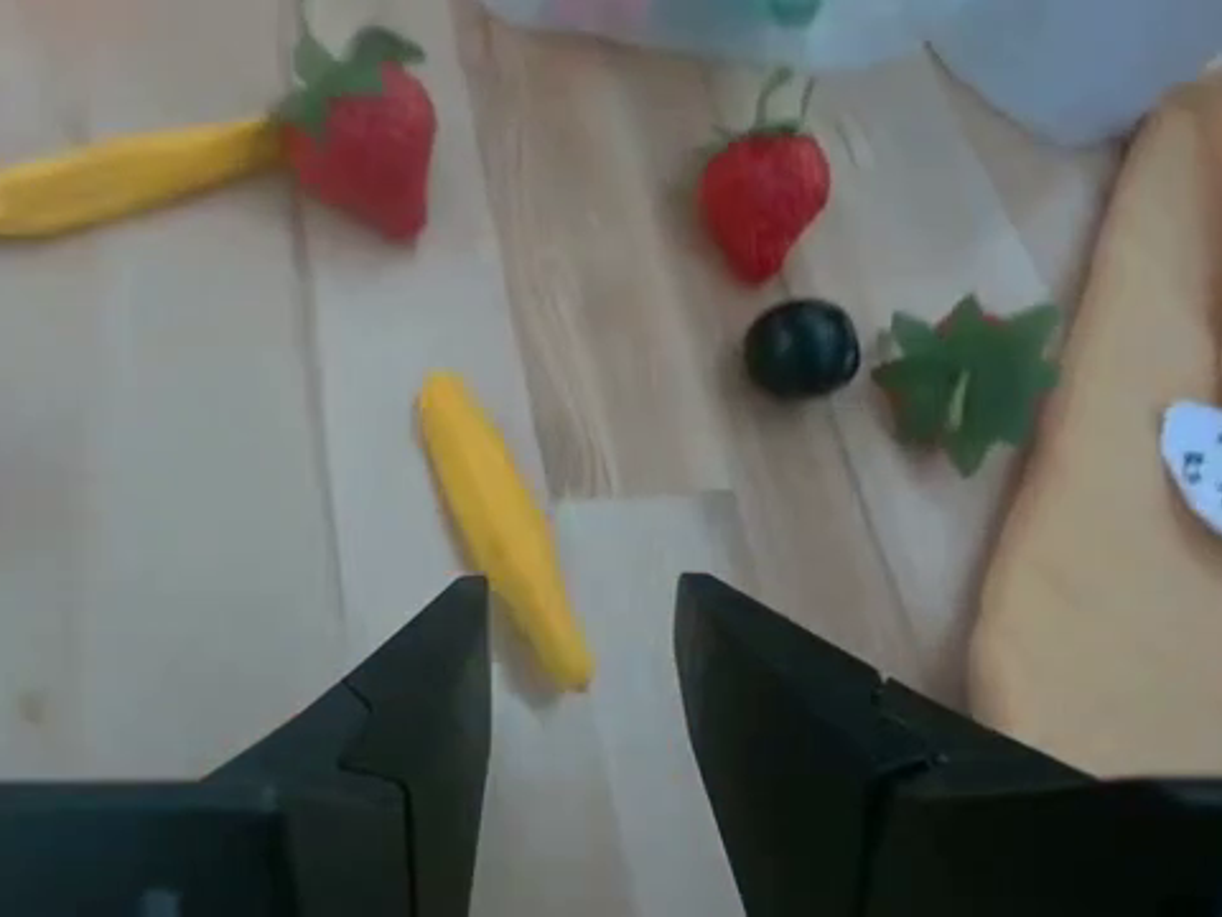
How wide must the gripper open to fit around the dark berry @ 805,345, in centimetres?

2.5cm.

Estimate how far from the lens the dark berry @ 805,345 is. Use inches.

7.3in.

